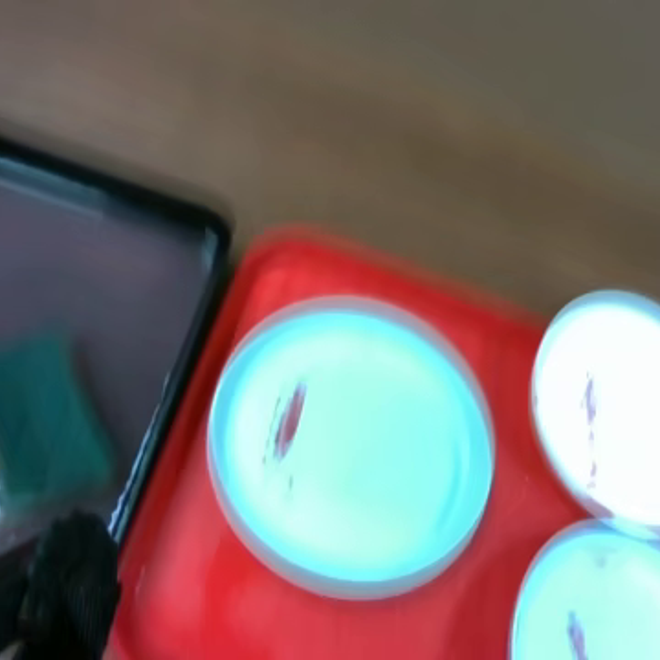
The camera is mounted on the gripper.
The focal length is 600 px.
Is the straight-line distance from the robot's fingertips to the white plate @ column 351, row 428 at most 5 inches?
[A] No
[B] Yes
[A]
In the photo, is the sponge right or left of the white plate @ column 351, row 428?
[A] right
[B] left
[B]
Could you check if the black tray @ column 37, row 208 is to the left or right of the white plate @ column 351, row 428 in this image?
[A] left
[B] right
[A]
